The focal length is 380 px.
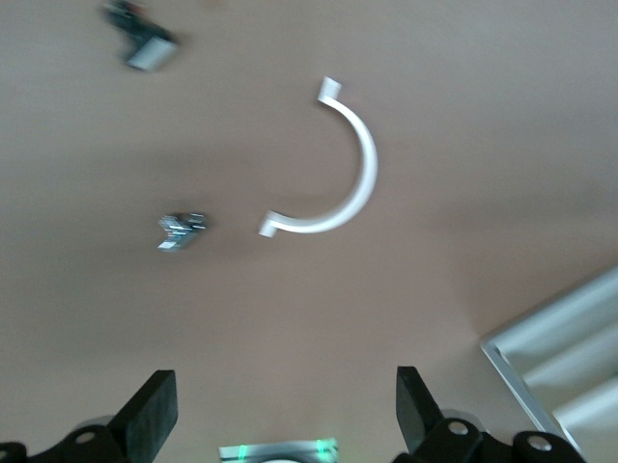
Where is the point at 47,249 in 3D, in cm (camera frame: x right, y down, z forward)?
(-33.5, 1.7, 47.0)

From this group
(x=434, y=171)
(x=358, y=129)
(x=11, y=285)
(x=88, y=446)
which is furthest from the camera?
(x=11, y=285)

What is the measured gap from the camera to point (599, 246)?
1.639 ft

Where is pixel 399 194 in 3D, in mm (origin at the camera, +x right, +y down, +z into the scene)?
(108, -51, 462)

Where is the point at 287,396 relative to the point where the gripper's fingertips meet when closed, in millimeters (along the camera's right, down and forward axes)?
(-28, 187, 411)

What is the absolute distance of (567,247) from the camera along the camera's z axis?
0.498 m

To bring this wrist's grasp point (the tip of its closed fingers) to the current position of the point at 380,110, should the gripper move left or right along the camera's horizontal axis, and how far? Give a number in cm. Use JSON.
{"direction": "right", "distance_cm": 8.9}

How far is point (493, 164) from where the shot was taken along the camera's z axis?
0.453 m

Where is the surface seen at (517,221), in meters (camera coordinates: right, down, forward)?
(0.266, -0.019, 0.482)

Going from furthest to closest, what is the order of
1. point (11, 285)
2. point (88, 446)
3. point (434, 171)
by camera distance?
point (11, 285) > point (434, 171) > point (88, 446)

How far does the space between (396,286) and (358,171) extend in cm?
17.0

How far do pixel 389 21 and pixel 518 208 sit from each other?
27.7 centimetres

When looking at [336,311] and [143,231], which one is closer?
[143,231]

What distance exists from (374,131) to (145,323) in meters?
0.397

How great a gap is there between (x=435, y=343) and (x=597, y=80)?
386 millimetres

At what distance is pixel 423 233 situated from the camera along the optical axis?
0.483 m

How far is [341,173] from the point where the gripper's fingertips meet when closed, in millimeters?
319

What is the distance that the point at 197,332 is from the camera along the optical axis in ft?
1.722

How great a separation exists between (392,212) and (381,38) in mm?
198

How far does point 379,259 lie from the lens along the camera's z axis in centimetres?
49.4

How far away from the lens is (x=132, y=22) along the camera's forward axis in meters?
0.367

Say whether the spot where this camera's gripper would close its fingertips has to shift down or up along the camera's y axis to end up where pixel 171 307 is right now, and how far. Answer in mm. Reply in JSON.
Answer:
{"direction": "down", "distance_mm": 35}

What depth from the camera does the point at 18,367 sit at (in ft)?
1.751

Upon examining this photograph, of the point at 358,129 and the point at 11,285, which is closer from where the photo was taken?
the point at 358,129

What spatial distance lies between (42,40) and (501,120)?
0.506m

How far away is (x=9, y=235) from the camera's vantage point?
461mm
